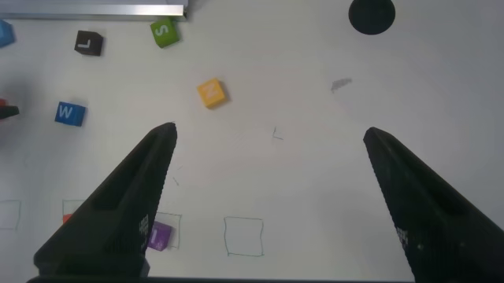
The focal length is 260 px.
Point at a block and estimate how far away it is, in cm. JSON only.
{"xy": [90, 39], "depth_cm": 35.4}
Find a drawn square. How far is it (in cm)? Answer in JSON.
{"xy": [244, 229], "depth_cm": 32.9}
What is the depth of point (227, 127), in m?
0.342
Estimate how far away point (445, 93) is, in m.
0.318
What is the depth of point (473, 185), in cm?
30.6
